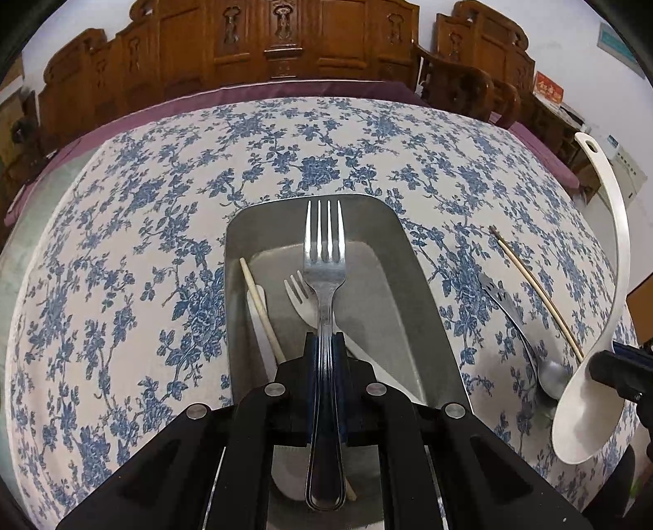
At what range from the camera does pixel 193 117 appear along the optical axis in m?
0.391

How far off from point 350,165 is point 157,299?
26.3cm

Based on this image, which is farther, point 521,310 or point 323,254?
point 521,310

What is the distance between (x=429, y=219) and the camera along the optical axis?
0.259 m

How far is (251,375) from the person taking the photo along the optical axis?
15.4 cm

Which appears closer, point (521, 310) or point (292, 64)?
point (521, 310)

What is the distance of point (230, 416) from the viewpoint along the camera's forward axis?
70 millimetres

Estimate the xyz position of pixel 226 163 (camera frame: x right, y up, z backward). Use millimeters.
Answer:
(-129, 133, -293)

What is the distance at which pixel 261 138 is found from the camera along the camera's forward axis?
33.4 cm

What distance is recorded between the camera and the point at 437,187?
294mm

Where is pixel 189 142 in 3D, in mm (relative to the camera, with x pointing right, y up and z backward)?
(-220, 201, -333)

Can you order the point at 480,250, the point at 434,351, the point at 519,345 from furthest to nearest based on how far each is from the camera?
1. the point at 480,250
2. the point at 519,345
3. the point at 434,351

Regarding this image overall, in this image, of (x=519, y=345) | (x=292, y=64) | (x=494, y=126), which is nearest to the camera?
(x=519, y=345)

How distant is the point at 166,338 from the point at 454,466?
0.666 feet

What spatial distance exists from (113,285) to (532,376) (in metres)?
0.422

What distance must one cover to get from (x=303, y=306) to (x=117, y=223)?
0.860 ft

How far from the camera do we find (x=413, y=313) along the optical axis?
0.173m

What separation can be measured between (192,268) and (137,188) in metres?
0.193

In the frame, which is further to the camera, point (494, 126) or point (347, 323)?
point (494, 126)

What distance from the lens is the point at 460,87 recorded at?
0.601 meters

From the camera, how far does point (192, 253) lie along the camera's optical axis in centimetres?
21.3

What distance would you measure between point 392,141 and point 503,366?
33.6 centimetres

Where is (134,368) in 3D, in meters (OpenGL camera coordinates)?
(-0.157, -0.082, -0.149)
